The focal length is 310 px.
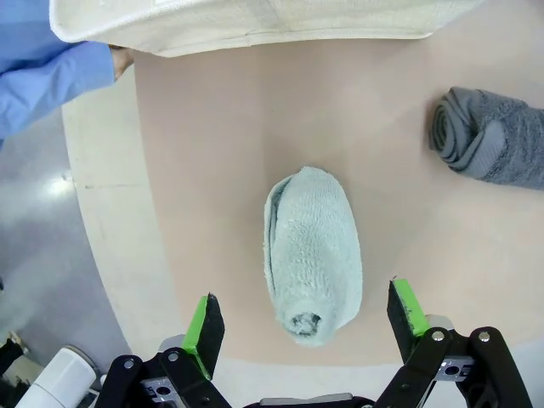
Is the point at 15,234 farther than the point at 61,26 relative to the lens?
Yes

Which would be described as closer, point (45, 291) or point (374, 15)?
point (374, 15)

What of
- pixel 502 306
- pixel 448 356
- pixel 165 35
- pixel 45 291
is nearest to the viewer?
pixel 448 356

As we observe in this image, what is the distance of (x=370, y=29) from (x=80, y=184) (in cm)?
159.2

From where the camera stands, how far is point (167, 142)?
1.010ft

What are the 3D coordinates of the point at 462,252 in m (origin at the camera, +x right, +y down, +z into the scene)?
(0.219, 0.051, 0.300)

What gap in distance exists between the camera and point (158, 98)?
0.958ft

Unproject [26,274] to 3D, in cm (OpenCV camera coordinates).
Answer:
(-191.6, 52.8, 184.4)

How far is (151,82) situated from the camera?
0.939 ft

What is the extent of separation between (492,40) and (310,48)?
189 millimetres

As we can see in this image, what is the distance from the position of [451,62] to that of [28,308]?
10.212ft

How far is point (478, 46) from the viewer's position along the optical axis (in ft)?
0.725

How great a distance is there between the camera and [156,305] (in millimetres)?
1585

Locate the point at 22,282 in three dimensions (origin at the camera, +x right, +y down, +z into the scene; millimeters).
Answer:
(-2052, 626, 1906)

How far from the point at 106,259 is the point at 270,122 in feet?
5.219

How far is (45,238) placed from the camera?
5.363 feet

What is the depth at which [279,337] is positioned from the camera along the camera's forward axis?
0.382m

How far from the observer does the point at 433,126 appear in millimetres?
248

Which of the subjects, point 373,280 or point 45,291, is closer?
point 373,280

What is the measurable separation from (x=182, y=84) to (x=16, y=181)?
6.612 ft

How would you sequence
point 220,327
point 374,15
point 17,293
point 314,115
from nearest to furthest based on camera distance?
point 220,327, point 374,15, point 314,115, point 17,293

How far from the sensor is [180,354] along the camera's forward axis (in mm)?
97

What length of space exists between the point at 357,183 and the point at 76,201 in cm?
164.2
